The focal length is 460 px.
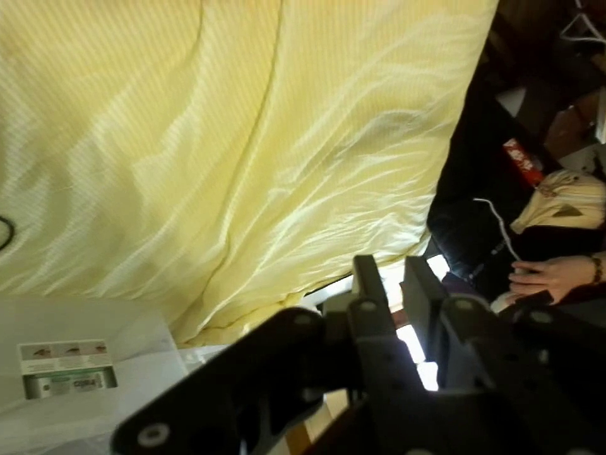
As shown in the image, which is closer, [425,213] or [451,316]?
[451,316]

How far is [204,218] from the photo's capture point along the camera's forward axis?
2.532 ft

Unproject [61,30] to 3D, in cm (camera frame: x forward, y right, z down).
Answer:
(43.5, -22.4, -18.3)

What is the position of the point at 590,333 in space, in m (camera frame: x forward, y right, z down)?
(0.111, 0.070, 0.026)

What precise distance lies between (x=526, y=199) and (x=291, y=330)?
111.8cm

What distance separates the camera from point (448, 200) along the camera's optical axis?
1.156 metres

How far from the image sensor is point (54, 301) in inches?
33.12

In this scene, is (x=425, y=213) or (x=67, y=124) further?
(x=425, y=213)

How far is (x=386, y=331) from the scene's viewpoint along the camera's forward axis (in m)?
0.113

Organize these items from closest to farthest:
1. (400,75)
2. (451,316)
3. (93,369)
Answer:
1. (451,316)
2. (400,75)
3. (93,369)

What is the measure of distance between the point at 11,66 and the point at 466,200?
97.6cm

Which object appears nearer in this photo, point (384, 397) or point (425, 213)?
point (384, 397)

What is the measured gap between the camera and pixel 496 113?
1.165m

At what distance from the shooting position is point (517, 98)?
4.726 feet

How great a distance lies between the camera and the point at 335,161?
2.518 feet

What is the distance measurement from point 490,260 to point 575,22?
21.65 inches

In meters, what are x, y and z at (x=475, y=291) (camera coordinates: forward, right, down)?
(1.196, 0.448, 0.165)

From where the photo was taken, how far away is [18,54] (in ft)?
1.447

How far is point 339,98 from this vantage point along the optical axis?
64.3cm

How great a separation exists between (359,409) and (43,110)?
526 mm

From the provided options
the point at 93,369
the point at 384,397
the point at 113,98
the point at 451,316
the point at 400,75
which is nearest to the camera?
the point at 384,397

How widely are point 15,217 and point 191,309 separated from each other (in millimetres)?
507

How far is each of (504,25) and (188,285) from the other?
4.341 ft
